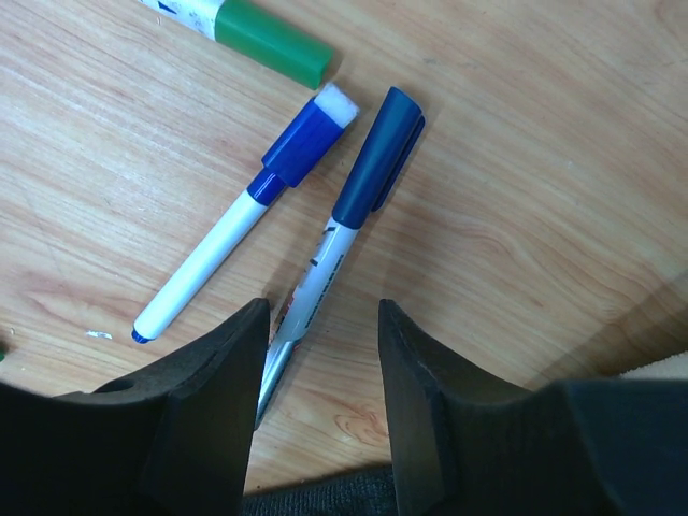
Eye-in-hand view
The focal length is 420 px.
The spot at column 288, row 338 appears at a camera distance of 6 inches.
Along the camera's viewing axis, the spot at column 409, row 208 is 5 inches out.
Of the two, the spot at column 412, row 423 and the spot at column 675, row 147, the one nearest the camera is the spot at column 412, row 423.
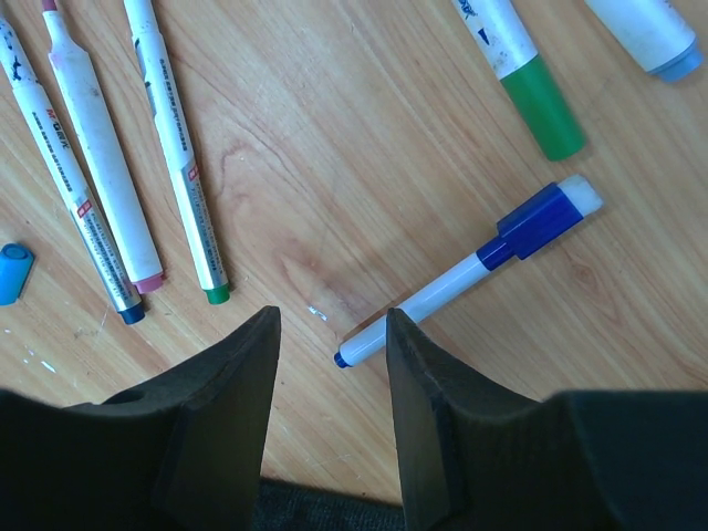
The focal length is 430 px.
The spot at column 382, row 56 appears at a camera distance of 5 inches.
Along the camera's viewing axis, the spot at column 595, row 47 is 5 inches out.
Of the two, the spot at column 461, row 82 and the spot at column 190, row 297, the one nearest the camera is the spot at column 461, row 82.
